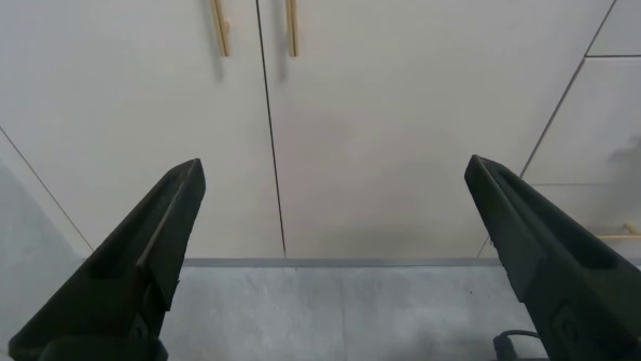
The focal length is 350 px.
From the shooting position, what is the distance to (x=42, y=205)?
1.939ft

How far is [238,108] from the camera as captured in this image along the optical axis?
46.5cm

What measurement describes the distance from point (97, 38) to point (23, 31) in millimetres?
83

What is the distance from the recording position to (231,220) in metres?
0.624

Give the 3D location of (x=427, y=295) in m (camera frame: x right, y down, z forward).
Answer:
(0.230, 0.250, 0.763)

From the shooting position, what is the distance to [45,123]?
476 mm

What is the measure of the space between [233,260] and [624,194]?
0.756m

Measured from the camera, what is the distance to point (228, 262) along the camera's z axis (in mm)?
787

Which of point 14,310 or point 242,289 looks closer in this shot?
point 14,310

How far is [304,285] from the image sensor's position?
0.771 metres

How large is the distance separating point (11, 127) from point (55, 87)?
0.116 m

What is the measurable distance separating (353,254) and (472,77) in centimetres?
40.3

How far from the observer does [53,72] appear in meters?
0.425

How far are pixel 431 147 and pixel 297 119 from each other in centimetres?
20.2

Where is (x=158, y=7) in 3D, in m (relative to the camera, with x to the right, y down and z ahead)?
(-0.175, -0.188, 0.376)

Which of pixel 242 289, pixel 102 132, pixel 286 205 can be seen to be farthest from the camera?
pixel 242 289

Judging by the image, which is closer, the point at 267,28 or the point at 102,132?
the point at 267,28

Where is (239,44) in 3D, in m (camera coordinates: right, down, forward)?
(-0.094, -0.157, 0.406)

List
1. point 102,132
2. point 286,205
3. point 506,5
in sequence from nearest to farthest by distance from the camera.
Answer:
point 506,5 → point 102,132 → point 286,205

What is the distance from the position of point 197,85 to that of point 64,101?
0.607 feet

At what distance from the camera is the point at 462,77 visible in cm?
44.7

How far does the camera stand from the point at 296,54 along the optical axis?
1.354ft
